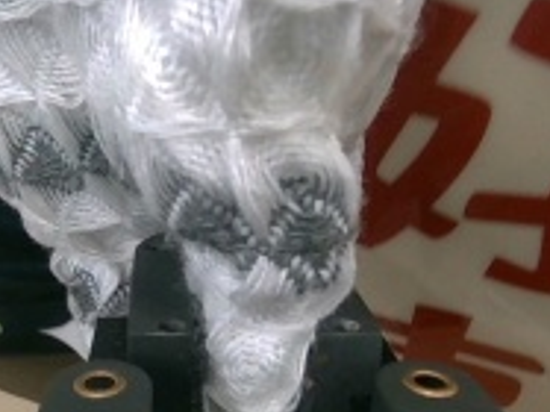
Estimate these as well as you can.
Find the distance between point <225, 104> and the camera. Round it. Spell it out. Seven centimetres
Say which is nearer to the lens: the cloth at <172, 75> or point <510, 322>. The cloth at <172, 75>
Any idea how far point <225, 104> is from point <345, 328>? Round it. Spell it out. Three centimetres
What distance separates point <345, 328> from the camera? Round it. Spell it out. Eight centimetres
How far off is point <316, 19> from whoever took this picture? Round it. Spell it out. Six centimetres
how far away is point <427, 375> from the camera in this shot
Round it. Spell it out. Eight centimetres
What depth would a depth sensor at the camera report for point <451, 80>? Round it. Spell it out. Nine centimetres
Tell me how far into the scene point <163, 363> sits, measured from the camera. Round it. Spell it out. Seven centimetres
